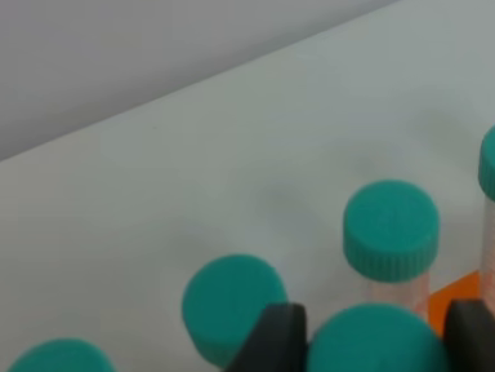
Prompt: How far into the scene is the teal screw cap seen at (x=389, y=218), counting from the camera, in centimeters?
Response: Approx. 20.1 cm

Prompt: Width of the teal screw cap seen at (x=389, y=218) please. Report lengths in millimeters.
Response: Approx. 24 mm

